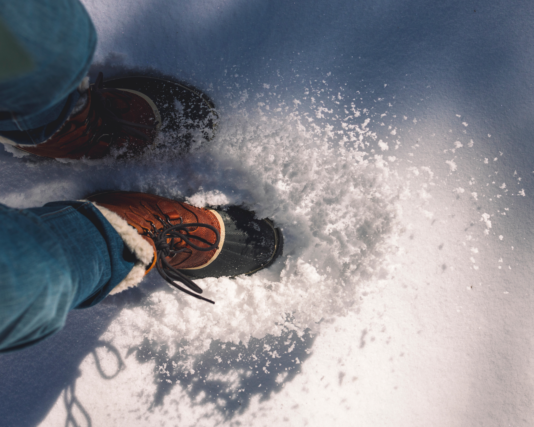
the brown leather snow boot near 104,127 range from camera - 19 in
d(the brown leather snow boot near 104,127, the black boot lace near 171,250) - 8 in
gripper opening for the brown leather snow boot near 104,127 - 4 in
